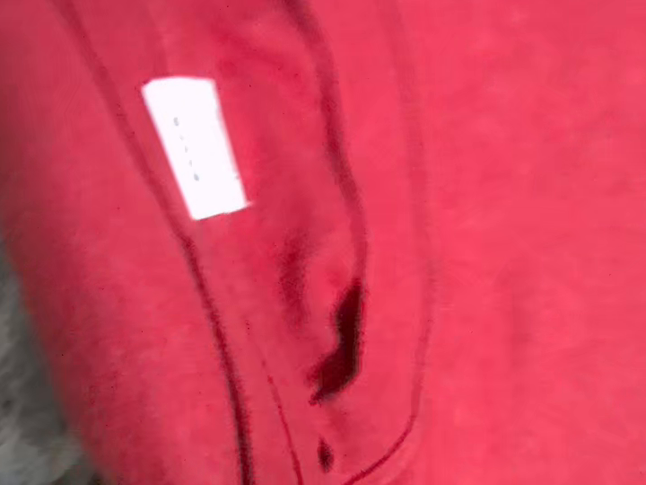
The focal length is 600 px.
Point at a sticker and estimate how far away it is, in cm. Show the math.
Position in the image: (181, 101)
Opposite edges: (175, 77), (214, 215)
Apparent size = √((214 - 175)² + (215 - 77)²) = 143 px
Real size ≈ 2.7 cm
Depth = focal length · real size / apparent size = 600 · 2.7 / 143 = 11.3 cm
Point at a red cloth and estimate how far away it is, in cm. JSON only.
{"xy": [463, 377], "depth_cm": 13.3}
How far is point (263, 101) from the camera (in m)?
0.126
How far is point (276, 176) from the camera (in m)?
0.125
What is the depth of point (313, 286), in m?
0.124
